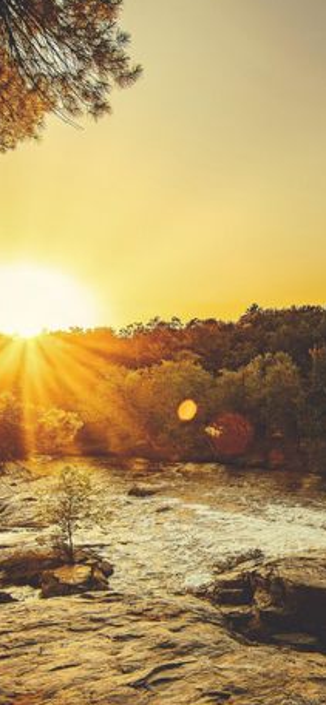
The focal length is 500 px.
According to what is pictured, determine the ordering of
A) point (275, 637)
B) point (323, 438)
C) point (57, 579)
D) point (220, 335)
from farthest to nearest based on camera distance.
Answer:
point (220, 335)
point (323, 438)
point (57, 579)
point (275, 637)

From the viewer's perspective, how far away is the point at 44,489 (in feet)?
75.8

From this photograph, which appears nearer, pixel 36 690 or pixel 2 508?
pixel 36 690

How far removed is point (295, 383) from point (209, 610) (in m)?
24.0

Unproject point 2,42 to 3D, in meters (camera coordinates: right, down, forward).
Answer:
(-2.58, -4.97, 8.63)

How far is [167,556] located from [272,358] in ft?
73.7

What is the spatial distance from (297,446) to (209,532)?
1462 cm

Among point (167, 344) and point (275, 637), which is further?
point (167, 344)

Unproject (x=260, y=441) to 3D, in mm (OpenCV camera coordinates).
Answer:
(6282, 5821, 31635)

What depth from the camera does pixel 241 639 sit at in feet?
21.9

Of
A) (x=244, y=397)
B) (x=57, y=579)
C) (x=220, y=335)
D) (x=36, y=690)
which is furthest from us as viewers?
(x=220, y=335)

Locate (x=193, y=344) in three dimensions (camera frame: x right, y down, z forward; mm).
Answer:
(3284, -704, 52949)

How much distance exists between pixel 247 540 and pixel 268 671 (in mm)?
10821

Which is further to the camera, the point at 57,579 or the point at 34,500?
the point at 34,500

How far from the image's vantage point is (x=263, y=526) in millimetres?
17425

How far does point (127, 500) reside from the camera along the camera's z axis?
21728 mm

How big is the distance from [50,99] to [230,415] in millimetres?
25446

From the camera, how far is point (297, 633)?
26.2 ft

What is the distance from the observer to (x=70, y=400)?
39.2 m

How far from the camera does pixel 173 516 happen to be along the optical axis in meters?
19.0

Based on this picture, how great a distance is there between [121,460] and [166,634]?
25579 millimetres

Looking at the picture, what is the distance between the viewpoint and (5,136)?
9.85 metres

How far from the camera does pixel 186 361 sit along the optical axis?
3592cm
